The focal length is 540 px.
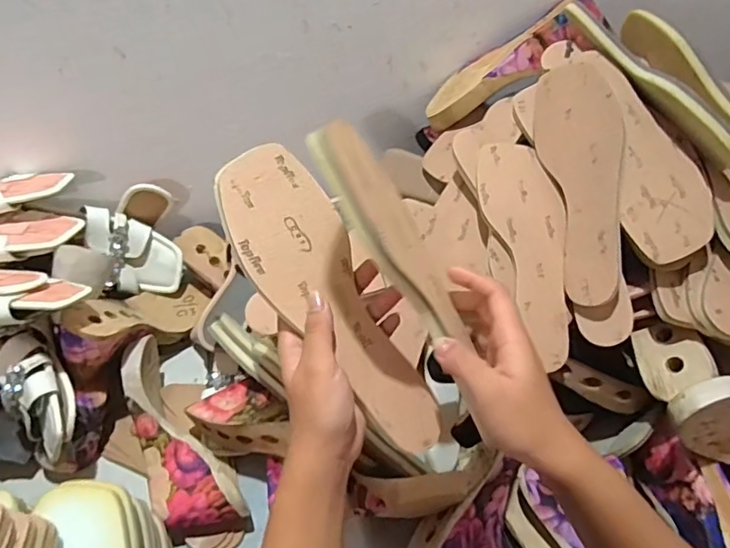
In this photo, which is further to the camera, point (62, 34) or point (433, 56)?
point (433, 56)

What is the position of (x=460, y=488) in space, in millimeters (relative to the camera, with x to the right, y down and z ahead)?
(89, 201, 509)

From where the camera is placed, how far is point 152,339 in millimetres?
653

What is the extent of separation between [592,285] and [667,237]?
0.254 ft

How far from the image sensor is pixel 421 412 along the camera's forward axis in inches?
15.17

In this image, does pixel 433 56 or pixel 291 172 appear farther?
pixel 433 56

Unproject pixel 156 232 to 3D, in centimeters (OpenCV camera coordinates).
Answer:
(-27.8, -5.5, 72.4)

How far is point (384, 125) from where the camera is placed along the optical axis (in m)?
0.72

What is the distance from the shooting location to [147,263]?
728 millimetres

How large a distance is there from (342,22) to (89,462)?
577mm

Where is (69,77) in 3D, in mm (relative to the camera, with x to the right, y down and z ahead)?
(-327, -217, 602)

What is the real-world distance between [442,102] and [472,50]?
0.255 ft

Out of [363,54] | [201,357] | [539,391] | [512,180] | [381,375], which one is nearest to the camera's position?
[539,391]

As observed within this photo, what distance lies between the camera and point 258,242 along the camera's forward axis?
36.9 centimetres

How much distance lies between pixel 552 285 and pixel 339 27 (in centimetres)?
37.0

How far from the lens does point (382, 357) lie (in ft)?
1.25

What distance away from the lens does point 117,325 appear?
1.937 ft

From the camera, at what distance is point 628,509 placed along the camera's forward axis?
1.047 ft

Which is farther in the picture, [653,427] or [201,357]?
[201,357]

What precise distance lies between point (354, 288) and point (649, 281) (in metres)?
0.31

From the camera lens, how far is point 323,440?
333mm

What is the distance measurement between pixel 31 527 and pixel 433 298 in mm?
321

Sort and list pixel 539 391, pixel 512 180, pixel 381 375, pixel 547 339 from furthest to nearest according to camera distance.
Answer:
1. pixel 512 180
2. pixel 547 339
3. pixel 381 375
4. pixel 539 391
